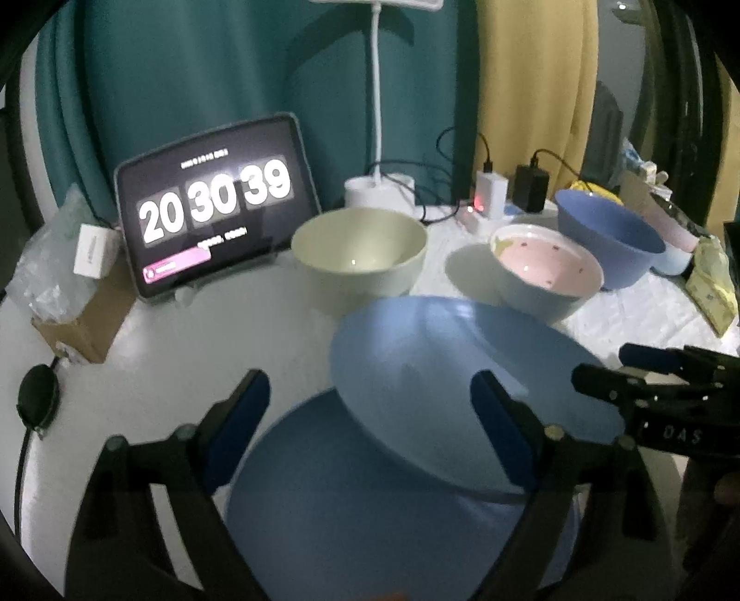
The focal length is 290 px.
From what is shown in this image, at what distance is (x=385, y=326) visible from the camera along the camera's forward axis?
193 mm

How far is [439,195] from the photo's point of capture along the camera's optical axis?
16.49 inches

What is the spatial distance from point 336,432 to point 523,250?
258 mm

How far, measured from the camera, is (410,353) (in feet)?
0.616

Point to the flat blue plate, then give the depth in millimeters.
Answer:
(370, 523), 122 millimeters

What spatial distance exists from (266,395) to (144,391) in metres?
0.185

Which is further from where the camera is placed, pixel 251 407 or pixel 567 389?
pixel 567 389

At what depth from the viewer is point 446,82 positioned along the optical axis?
0.310 meters

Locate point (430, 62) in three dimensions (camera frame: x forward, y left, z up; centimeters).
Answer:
(28.1, -8.4, 32.2)

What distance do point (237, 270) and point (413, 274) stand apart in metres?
0.216

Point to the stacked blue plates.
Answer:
(463,370)

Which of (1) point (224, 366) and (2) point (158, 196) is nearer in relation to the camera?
(1) point (224, 366)

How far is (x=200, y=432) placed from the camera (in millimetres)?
69

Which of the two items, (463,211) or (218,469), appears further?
(463,211)

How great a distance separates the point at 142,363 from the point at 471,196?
50.6 cm

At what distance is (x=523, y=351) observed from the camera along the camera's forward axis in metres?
0.198

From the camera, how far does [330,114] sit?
0.306 metres

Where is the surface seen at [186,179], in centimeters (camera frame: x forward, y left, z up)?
(26.0, 21.3, 13.9)

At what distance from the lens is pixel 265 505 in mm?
120
